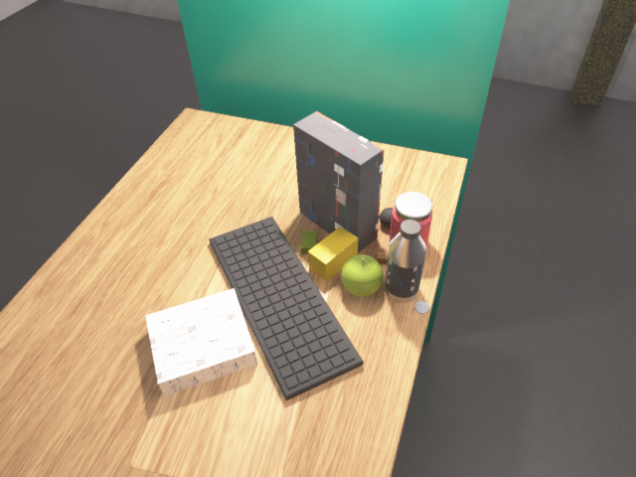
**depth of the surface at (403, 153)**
approx. 45.8 in

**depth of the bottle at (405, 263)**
approx. 32.0 in

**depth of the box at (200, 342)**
approx. 31.5 in

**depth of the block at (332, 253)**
approx. 35.5 in

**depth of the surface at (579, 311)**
approx. 74.9 in

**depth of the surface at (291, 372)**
approx. 31.0 in

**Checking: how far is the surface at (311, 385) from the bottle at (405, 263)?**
approx. 9.2 in

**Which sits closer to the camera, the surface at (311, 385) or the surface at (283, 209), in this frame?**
the surface at (311, 385)

